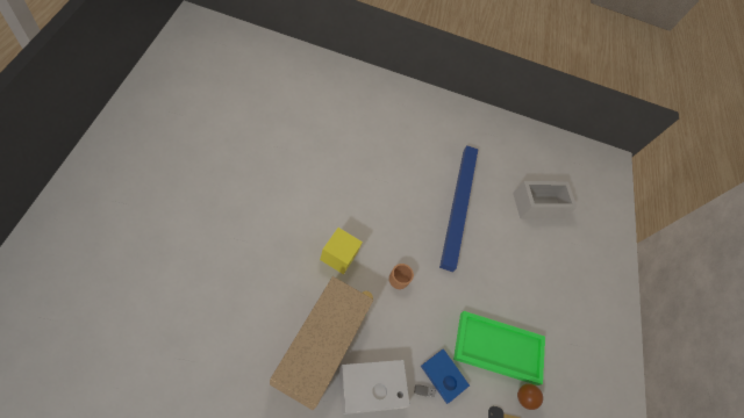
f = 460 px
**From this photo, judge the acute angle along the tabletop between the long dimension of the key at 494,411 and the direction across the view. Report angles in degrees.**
10

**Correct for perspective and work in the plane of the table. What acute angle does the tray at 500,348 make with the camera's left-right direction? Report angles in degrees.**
14

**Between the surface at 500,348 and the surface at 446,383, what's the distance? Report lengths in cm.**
11

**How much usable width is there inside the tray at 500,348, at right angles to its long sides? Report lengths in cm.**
7

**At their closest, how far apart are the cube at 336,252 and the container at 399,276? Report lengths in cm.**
7

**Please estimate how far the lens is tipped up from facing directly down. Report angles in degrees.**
30

